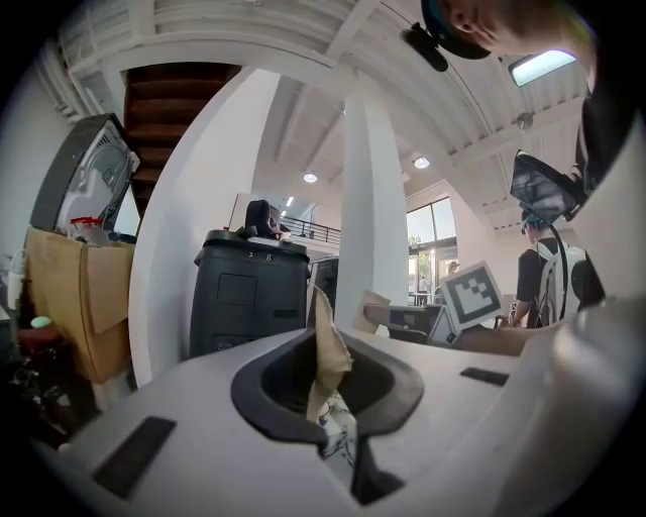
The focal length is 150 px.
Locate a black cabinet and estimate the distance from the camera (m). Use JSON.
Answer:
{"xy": [248, 294], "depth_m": 0.592}

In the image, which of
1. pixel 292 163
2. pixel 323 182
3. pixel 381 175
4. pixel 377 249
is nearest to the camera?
pixel 377 249

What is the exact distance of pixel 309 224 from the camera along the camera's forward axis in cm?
628.9

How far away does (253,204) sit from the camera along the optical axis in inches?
26.87

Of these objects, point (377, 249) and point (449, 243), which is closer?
point (377, 249)

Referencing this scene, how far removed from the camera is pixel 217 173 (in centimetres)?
84.5

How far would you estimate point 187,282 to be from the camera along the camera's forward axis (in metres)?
0.697

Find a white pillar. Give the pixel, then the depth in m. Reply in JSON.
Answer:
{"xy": [368, 201], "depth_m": 0.562}

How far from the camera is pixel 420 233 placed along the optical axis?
18.052 feet

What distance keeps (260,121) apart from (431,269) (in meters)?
6.443

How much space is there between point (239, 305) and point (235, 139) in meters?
1.281

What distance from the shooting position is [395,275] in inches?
20.97

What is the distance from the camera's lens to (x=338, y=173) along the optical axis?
572.2 centimetres

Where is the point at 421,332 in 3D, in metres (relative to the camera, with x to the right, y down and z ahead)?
(0.123, 0.094, 0.157)

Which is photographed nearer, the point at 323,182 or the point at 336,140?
the point at 336,140

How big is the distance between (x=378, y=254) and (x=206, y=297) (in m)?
0.685

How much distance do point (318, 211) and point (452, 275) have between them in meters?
6.382

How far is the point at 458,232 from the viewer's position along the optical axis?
4165mm

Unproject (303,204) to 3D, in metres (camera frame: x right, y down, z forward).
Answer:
(-0.793, -2.235, 6.277)
